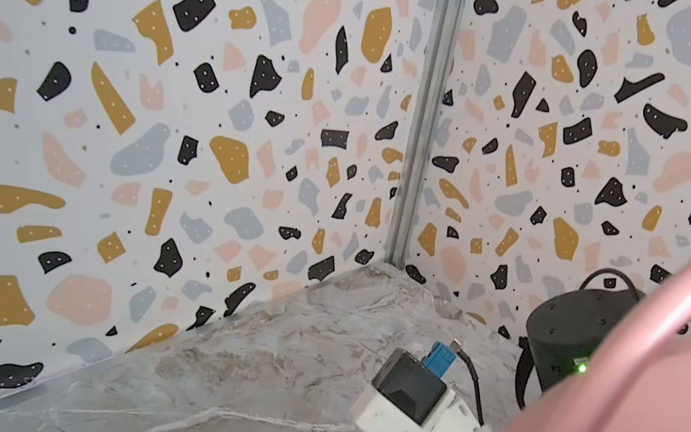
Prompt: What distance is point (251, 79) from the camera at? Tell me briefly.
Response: About 627 millimeters.

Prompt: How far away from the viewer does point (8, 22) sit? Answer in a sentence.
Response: The depth is 468 millimeters.

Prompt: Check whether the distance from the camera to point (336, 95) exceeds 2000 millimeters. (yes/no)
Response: no

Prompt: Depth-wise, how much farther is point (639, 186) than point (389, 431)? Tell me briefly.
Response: 402 millimeters.

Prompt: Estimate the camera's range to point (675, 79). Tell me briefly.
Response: Around 609 millimeters.

